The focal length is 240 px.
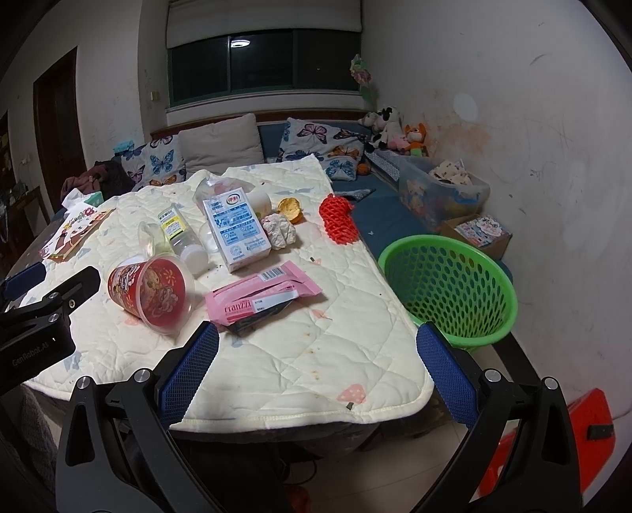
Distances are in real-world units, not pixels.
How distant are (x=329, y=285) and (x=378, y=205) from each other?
990 millimetres

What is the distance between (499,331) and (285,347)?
0.983ft

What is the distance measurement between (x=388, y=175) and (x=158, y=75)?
236.1 centimetres

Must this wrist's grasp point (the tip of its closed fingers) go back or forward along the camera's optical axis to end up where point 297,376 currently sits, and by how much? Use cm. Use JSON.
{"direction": "forward", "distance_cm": 8.0}

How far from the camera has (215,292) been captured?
0.276 metres

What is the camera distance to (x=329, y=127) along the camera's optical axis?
158.1 centimetres

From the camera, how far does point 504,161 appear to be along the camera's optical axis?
760mm

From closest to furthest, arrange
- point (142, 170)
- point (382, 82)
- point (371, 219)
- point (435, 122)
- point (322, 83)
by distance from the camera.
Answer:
point (371, 219), point (435, 122), point (142, 170), point (382, 82), point (322, 83)

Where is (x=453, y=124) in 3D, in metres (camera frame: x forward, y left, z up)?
(1.029, -0.729, 0.705)

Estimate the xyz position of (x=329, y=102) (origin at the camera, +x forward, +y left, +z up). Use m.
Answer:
(2.124, -0.108, 1.548)

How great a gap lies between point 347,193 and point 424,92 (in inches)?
34.47

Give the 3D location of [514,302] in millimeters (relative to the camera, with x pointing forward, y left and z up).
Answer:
(311, -337, -83)

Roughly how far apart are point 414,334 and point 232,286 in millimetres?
219

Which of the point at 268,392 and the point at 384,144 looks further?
the point at 384,144

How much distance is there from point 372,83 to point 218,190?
7.320 ft

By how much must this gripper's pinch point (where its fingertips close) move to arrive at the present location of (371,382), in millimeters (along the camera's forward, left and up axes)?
(75, -49, -85)

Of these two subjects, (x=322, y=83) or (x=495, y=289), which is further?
(x=322, y=83)

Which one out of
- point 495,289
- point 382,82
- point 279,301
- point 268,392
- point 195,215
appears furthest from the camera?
point 382,82

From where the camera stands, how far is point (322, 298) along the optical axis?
29.5 cm

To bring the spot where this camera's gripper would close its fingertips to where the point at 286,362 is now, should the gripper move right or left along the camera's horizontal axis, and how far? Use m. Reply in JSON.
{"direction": "left", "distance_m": 0.032}

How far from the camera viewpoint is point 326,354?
0.758 feet

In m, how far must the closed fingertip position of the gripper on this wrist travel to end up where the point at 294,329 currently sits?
0.136

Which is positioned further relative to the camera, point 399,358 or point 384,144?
point 384,144

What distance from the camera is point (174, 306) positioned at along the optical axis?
10.24 inches

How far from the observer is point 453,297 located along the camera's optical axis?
49.6 cm

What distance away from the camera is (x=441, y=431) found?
604 mm

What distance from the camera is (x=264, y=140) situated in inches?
64.37
